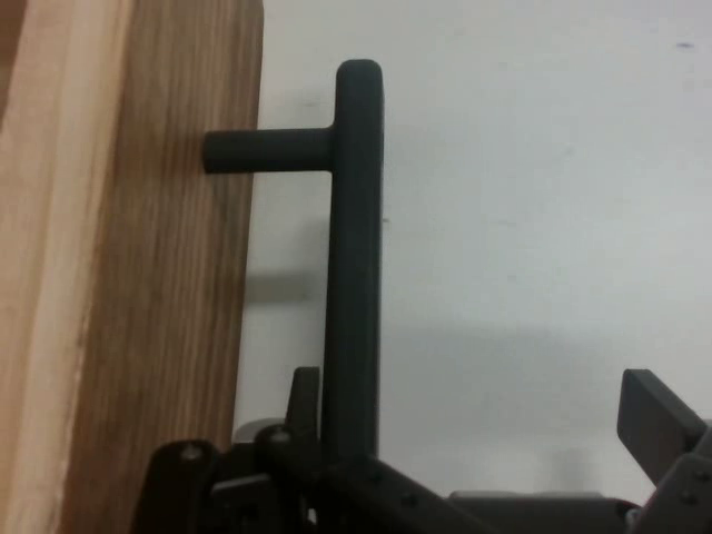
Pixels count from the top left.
How far does the handle at pixel column 356, row 256 lie from the point of view of this shot? (Unit: inches)
=> 7.0
How much distance lies between the point at column 406, row 366 and the handle at pixel column 356, row 256, point to point? (Unit: inches)
=> 3.3
Is the point at column 511, row 424 in front of the point at column 414, row 70, as seen from the camera? Write 1 for yes and 0 for no.
=> 1
Guess how far the point at column 444, row 268 is from the lens. (Unit: inches)
=> 10.2
When you look at this photo, can you tell me which of the two, the point at column 275, row 50 or the point at column 247, row 137, is positioned farther away from the camera that took it?
=> point at column 275, row 50
Find the distance between the point at column 611, row 456 and the camera. (Unit: inches)
=> 9.0
